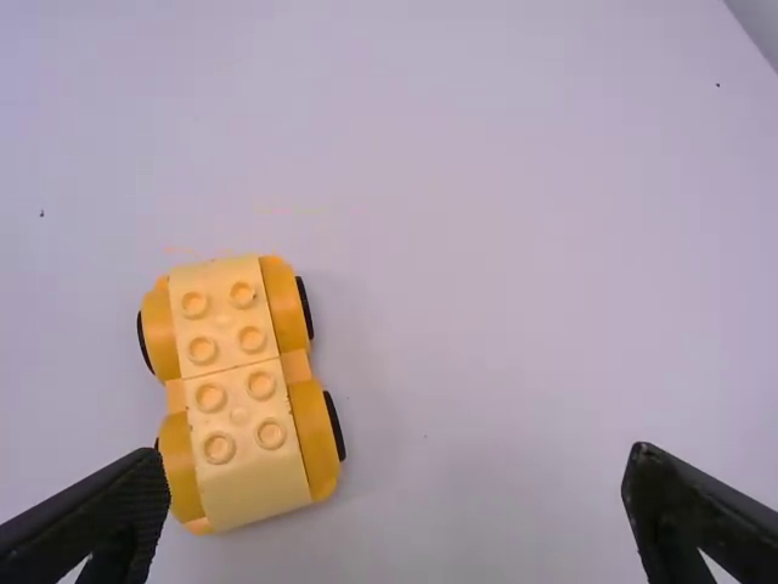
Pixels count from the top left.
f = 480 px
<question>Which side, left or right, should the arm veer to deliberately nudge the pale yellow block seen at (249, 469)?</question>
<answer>left</answer>
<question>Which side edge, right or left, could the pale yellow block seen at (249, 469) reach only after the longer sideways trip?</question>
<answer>right</answer>
